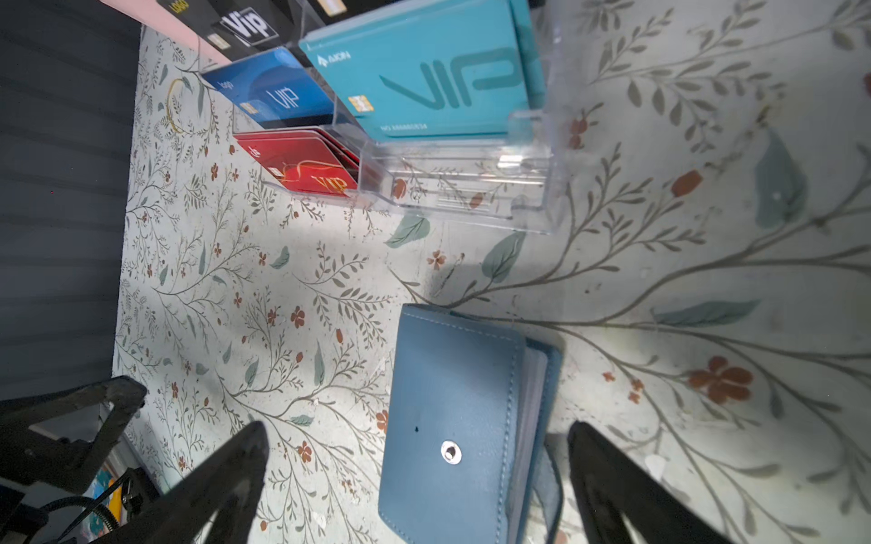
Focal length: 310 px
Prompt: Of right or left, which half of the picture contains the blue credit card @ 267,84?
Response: left

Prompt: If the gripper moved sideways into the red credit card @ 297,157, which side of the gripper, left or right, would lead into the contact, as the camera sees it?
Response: left

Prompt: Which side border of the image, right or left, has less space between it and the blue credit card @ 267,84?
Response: left

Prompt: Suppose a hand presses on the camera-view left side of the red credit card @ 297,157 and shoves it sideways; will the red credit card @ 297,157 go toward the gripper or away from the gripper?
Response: toward the gripper

